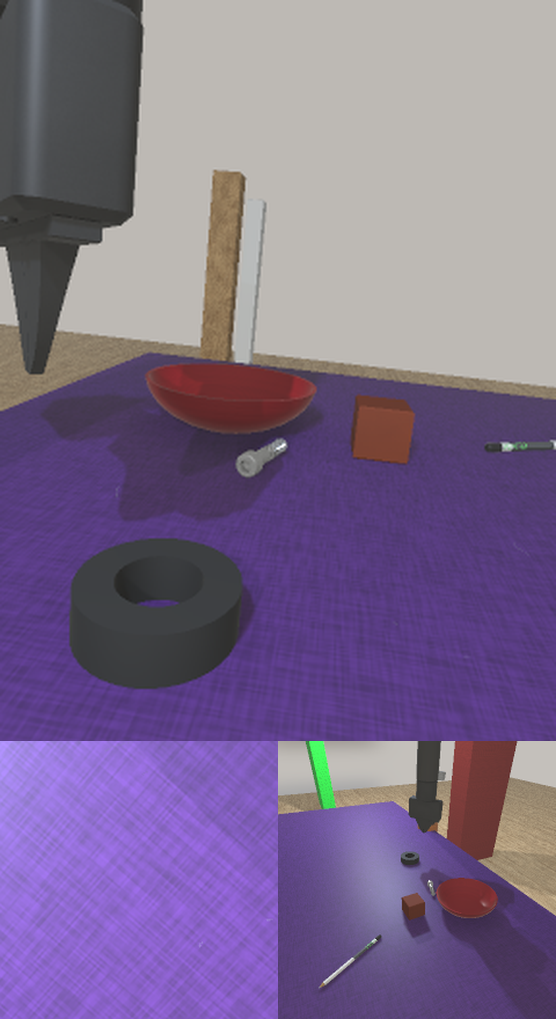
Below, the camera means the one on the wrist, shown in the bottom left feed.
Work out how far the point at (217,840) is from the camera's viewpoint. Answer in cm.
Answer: The camera is 23.6 cm from the point at (217,840).
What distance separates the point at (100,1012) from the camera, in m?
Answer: The camera is 0.236 m from the point at (100,1012).
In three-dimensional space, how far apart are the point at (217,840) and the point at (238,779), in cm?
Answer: roughly 2.5 cm
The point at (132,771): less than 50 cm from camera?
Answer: yep
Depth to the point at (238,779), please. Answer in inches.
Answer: The point at (238,779) sits about 9.3 in away.
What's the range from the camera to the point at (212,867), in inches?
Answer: About 9.3 in.
